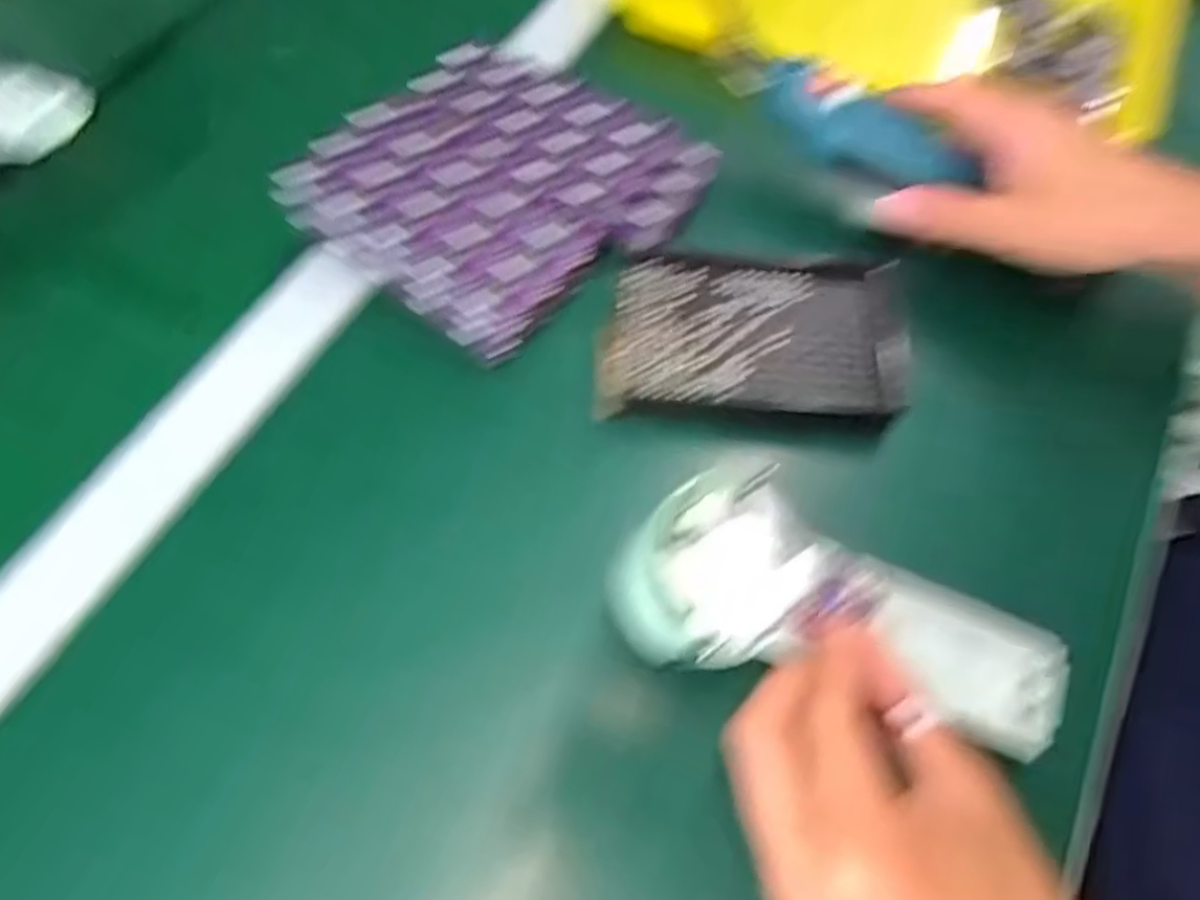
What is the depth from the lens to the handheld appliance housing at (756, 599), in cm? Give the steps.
Edge pixels: (615, 554), (1070, 674)
Actual size across the view ≈ 17.4 cm
Apparent size = sqrt((1070 - 615)^2 + (674 - 554)^2) = 471 px
Focal length ≈ 770 px
Depth = focal length * actual size / apparent size = 770 * 17.4 / 471 = 28.4 cm
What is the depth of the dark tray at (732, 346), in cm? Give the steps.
Edge pixels: (595, 346), (909, 344)
Actual size across the view ≈ 15.6 cm
Apparent size = sqrt((909 - 595)^2 + (346 - 344)^2) = 314 px
Depth = focal length * actual size / apparent size = 770 * 15.6 / 314 = 38.3 cm
